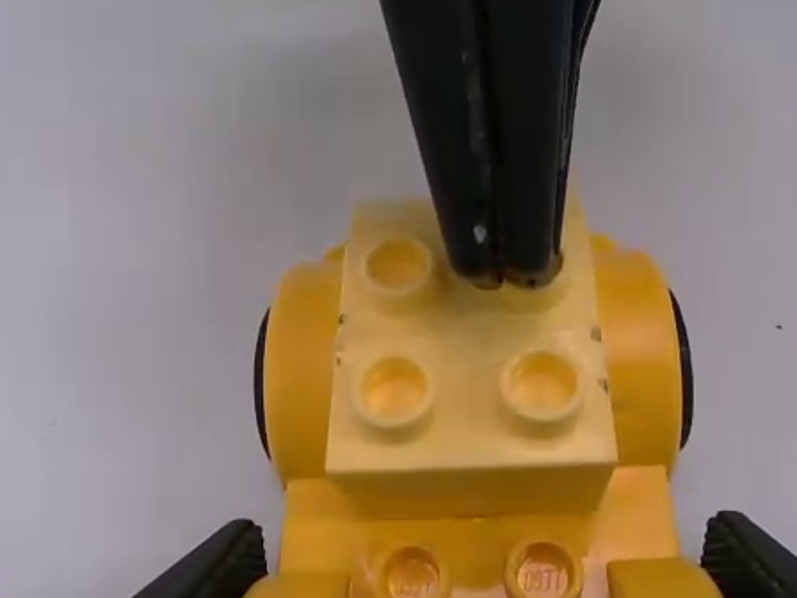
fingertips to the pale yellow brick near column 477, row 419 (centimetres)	3
